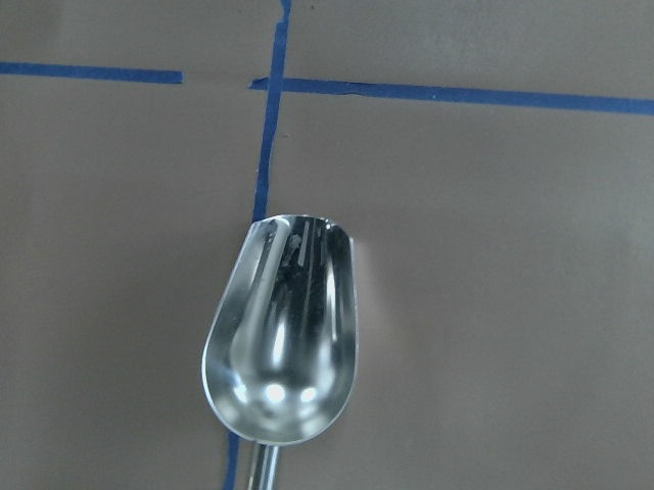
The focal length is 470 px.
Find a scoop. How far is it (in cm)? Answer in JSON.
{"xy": [287, 276], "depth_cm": 32.0}
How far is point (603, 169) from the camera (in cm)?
31.0
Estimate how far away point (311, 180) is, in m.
0.34
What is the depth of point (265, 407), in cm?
31.0
